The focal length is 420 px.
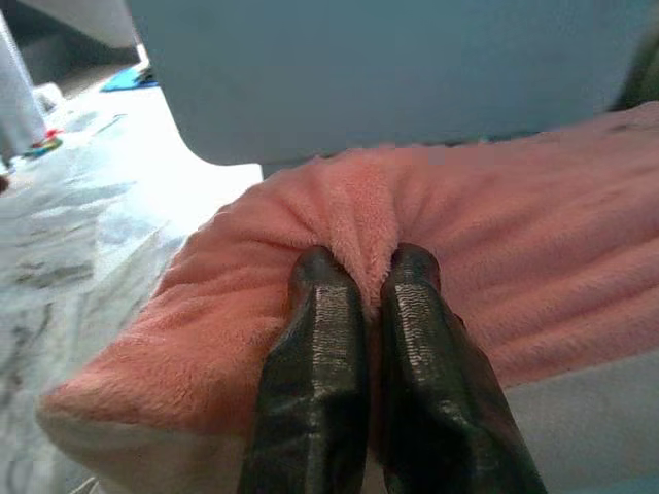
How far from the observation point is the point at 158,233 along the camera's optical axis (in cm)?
102.5

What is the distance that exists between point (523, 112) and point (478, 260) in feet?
0.795

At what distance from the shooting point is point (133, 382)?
7.3cm

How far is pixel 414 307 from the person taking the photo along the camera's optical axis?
0.069m

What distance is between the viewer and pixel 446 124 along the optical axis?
298 mm

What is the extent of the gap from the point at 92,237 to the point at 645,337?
3.787 feet

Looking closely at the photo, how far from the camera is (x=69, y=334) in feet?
2.638

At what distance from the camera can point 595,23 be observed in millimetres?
277

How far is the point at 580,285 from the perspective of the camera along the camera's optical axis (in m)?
0.097

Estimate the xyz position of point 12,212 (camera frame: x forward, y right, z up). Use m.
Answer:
(1.141, -0.885, 0.106)

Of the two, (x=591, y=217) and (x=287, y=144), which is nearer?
(x=591, y=217)

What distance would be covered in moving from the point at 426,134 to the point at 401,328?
0.259 meters

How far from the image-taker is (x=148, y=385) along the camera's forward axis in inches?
2.86

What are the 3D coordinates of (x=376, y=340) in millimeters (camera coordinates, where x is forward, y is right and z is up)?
(74, 7, -16)

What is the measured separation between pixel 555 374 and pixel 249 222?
85mm

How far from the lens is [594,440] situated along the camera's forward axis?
84mm

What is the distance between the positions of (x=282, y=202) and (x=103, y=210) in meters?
1.173

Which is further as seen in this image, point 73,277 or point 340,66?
point 73,277

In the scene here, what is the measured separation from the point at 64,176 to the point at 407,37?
134.8cm

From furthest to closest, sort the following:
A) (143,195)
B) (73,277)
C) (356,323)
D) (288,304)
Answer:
(143,195) → (73,277) → (288,304) → (356,323)

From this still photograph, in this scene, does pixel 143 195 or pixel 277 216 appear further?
pixel 143 195

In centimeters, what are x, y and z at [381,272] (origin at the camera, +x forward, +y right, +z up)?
(8.4, 0.9, -0.4)

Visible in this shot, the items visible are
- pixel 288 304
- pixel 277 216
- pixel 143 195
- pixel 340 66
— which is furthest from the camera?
pixel 143 195
